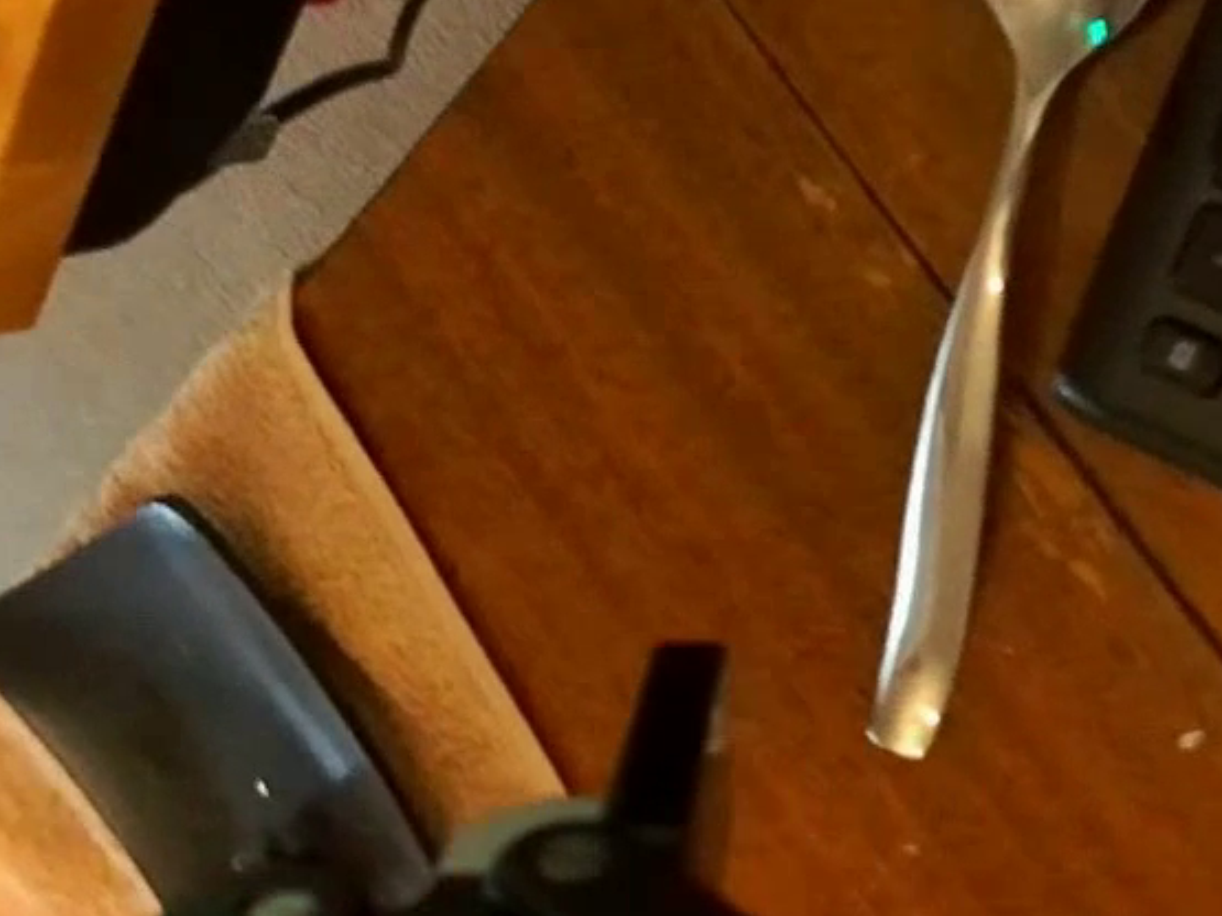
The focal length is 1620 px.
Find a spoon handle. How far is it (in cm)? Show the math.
Location: (943, 516)
Opposite edges: (904, 755), (1011, 115)
Span in pixels = √((1011 − 904)² + (755 − 115)²) = 649 px
Actual span ≈ 13.5 cm
Distance = focal length × actual span ÷ span in pixels = 1620 × 13.5 ÷ 649 = 33.7 cm
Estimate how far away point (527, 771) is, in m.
0.39
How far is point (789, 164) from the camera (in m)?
0.33
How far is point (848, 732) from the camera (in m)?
0.36
